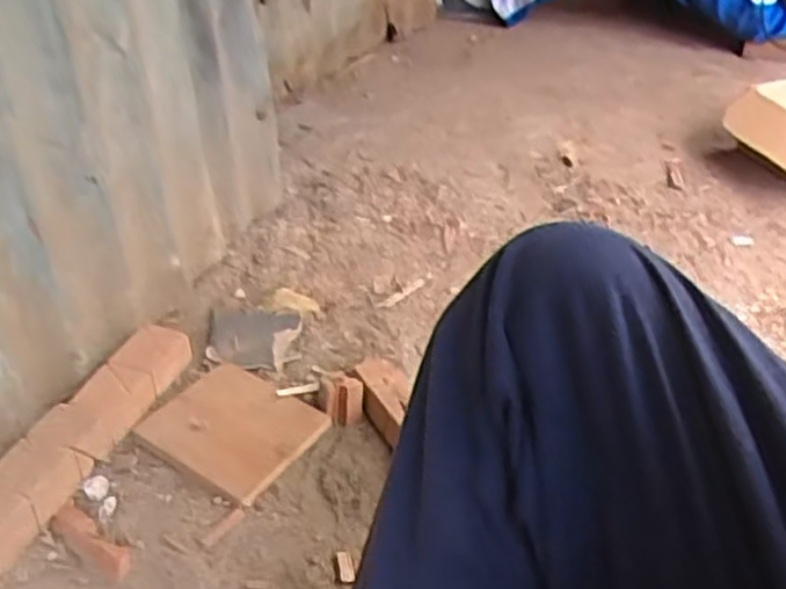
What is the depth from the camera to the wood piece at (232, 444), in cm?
77.4
